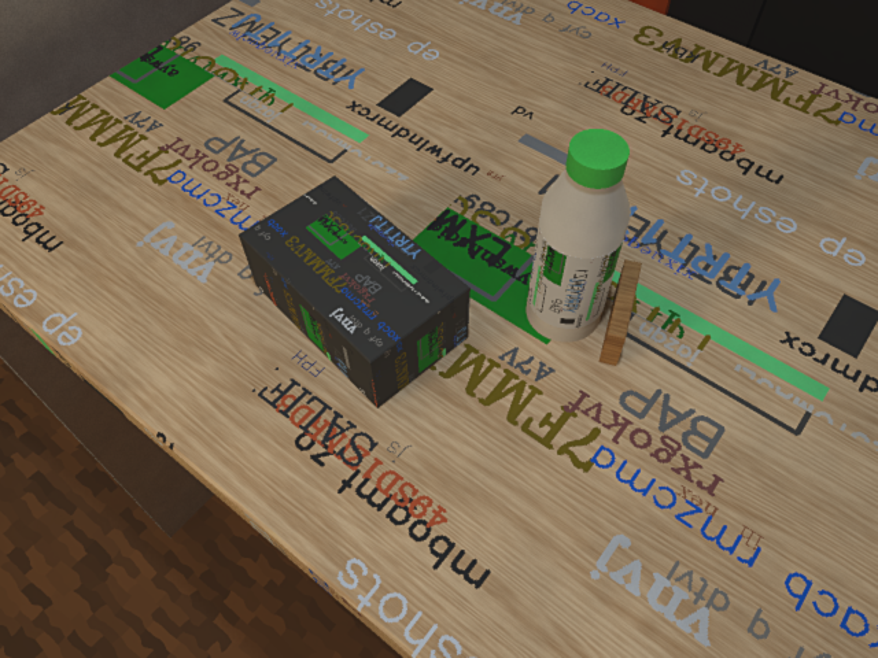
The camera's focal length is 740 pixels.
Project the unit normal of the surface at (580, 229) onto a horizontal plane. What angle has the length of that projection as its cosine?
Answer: 22 degrees.
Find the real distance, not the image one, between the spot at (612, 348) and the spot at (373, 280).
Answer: 15 cm.
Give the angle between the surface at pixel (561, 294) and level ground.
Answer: 90 degrees.
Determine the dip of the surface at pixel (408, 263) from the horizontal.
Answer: 0 degrees.
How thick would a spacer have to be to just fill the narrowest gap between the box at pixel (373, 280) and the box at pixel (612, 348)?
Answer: 8 cm.
